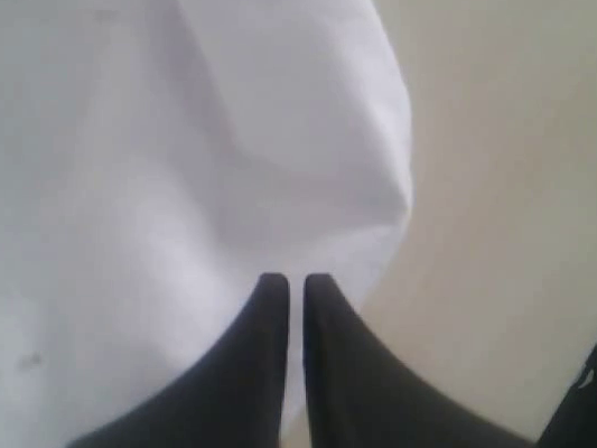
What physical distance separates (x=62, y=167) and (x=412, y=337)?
5.38 inches

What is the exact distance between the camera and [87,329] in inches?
6.85

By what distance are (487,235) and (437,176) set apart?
0.033 meters

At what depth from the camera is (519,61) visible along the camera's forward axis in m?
0.220

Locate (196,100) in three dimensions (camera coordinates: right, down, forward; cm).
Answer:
(-3.4, -4.1, 18.3)

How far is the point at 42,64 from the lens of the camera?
0.165 m

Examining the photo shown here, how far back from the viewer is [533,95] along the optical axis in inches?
8.80

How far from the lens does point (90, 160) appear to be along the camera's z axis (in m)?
0.173

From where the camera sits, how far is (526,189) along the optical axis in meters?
0.225

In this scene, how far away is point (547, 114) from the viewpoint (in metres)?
0.226

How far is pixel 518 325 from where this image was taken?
0.227 meters

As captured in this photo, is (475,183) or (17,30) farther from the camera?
(475,183)

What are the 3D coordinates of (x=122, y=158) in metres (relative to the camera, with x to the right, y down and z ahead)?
(-0.056, -0.021, 0.176)

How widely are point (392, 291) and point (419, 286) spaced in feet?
0.038

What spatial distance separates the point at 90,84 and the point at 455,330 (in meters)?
0.158

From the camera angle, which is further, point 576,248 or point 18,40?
point 576,248

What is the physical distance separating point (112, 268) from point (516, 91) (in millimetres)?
168

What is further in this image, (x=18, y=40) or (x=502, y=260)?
(x=502, y=260)

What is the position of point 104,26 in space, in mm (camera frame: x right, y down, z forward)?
(-60, -61, 170)

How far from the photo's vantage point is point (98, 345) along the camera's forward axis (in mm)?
175

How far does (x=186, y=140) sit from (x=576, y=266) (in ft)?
0.561
